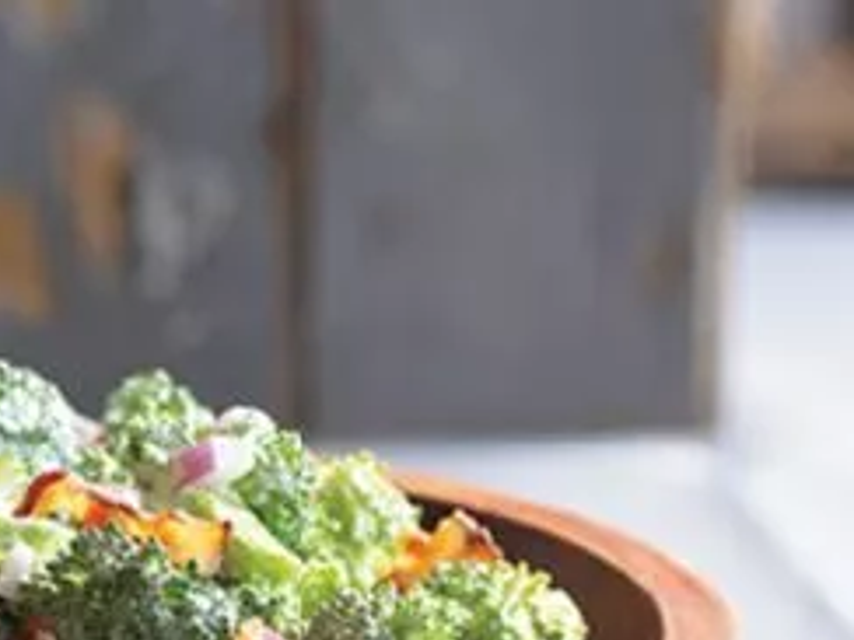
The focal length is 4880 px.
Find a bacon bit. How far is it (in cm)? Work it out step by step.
Pixel: (127, 519)
Edges: (29, 487), (225, 550)
Span in the image = sqrt((225 - 29)^2 + (550 - 487)^2) = 206 px
Physical span ≈ 3.8 cm
Distance = focal length * physical span / span in the image = 4880 * 3.8 / 206 = 90.0 cm
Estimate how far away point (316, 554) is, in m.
0.916
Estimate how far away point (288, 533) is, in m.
0.912
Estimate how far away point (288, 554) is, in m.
0.901
